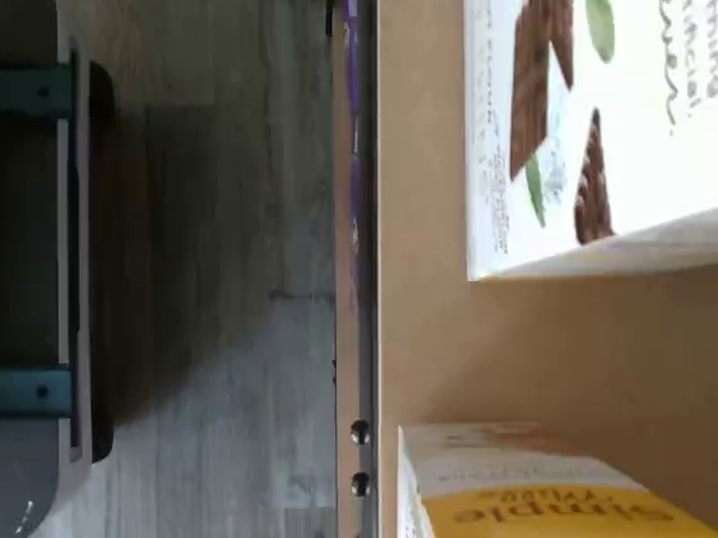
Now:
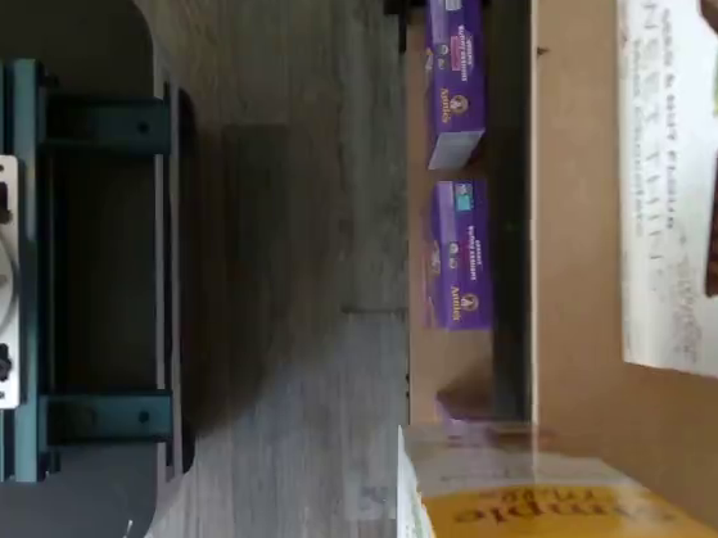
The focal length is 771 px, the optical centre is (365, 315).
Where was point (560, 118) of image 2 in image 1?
[403, 30]
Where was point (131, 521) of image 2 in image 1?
[31, 502]
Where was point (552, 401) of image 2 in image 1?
[396, 321]
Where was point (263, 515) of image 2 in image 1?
[188, 505]
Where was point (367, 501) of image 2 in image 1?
[296, 489]
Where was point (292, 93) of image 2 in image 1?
[218, 74]
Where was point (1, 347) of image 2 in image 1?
out of view
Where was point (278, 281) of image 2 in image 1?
[203, 266]
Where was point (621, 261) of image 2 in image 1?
[464, 177]
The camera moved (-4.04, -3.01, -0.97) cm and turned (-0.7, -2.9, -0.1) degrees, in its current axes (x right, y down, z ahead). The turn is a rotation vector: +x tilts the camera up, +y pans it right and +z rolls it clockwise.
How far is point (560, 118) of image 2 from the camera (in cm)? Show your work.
Match in image 1: (403, 30)
Lens distortion: small
Corrected for the turn = (403, 30) rotated by (0.7, 2.9, 0.1) degrees = (443, 18)
Parallax in x = 443 - 560 = -117 px
Pixels from centre = 443 - 365 = 78 px
Depth = (focal length · move right - pixels from centre · move ahead) / parallax = (771 · (-4.04) - 78 · (-0.97)) / (-117) = (-3114.84 - (-75.66)) / (-117) = -3039.18 / (-117) = 26.0 cm
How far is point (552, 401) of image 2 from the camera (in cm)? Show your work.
Match in image 1: (396, 321)
Lens distortion: small
Corrected for the turn = (396, 321) rotated by (0.7, 2.9, 0.1) degrees = (435, 312)
Parallax in x = 435 - 552 = -117 px
Pixels from centre = 435 - 365 = 70 px
Depth = (focal length · move right - pixels from centre · move ahead) / parallax = (771 · (-4.04) - 70 · (-0.97)) / (-117) = (-3114.84 - (-67.9)) / (-117) = -3046.94 / (-117) = 26.0 cm
